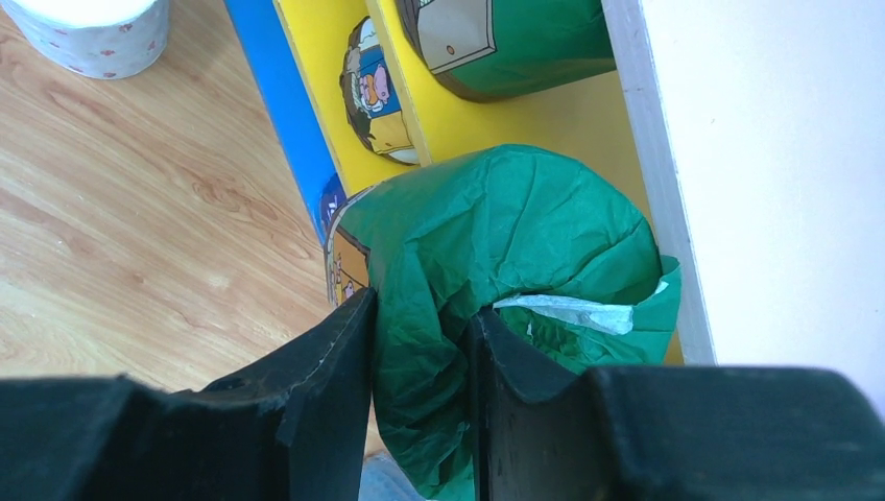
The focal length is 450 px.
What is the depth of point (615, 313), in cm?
13.1
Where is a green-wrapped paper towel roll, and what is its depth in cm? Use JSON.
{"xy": [499, 229], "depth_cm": 12.4}
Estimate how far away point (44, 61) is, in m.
0.364
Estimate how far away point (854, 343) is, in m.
0.209
